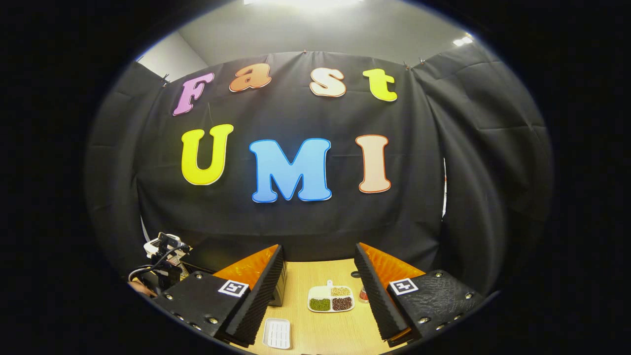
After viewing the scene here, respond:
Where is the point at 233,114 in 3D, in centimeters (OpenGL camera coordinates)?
(-36.8, 33.6, -57.9)

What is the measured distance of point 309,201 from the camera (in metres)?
0.619

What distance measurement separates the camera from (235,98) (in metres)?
0.575

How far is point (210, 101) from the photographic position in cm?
55.8

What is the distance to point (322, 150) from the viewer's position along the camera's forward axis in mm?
615

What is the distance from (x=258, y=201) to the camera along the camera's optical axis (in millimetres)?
602

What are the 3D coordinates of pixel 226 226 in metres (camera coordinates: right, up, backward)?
(-0.398, -0.228, -0.594)

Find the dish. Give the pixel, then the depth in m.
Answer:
[331,298], 0.385 m

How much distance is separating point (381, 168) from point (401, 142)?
18.3 cm

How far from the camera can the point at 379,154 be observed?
631 millimetres

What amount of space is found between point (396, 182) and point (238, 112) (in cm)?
78.5

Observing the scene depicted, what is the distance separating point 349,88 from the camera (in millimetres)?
613

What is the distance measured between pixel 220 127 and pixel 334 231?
72.3 cm

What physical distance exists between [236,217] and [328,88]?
0.764 m

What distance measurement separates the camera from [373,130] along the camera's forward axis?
0.628 metres
